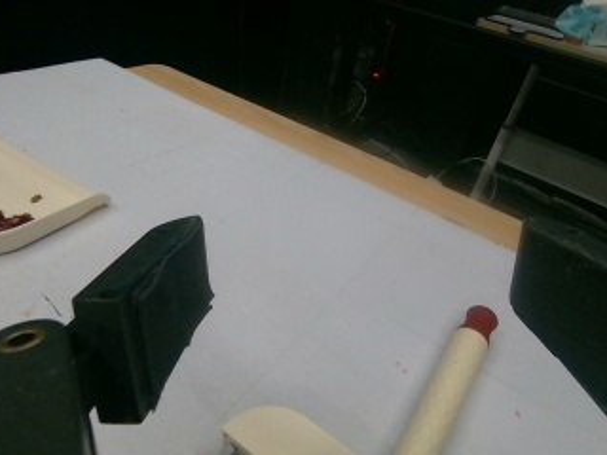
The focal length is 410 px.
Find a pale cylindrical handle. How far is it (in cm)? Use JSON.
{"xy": [429, 427], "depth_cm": 21.2}
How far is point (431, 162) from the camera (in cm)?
187.0
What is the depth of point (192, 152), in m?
0.43
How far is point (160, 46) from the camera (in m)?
1.25
